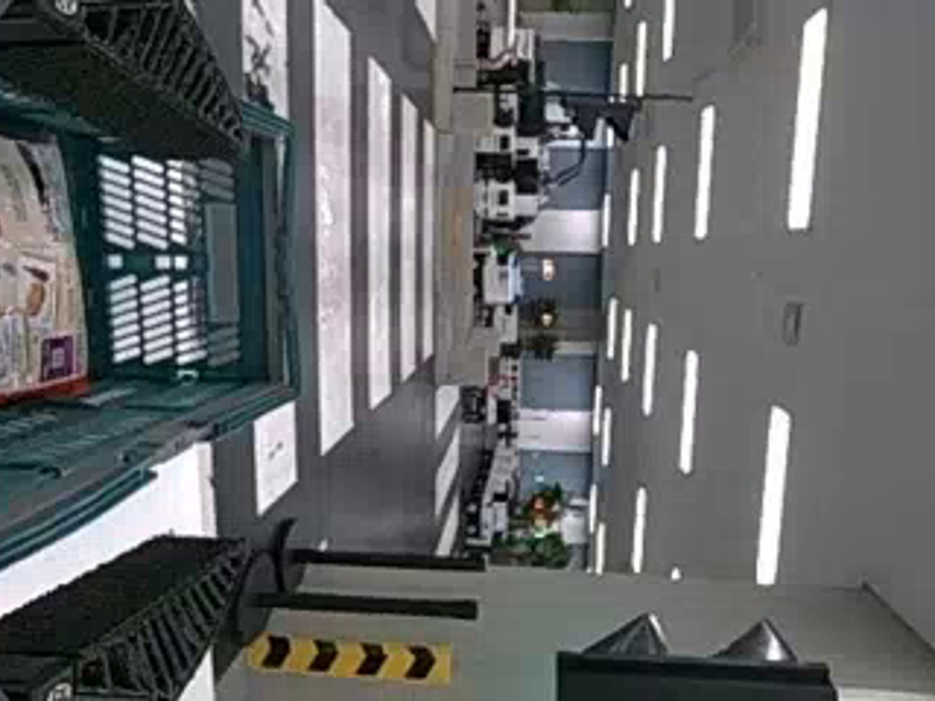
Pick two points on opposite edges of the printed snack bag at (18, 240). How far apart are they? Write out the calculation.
Real size ≈ 14.8 cm
Edge pixels: (15, 142), (24, 396)
Apparent size = √((24 − 15)² + (396 − 142)²) = 254 px
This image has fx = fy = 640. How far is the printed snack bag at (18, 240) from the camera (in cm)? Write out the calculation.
Depth = focal length × real size ÷ apparent size = 640 × 14.8 ÷ 254 = 37.3 cm
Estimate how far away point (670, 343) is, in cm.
769.2
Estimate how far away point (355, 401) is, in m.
3.839
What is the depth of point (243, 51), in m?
2.256
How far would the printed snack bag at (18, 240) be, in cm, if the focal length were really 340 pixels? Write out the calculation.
Depth = focal length × real size ÷ apparent size = 340 × 14.8 ÷ 254 = 19.8 cm
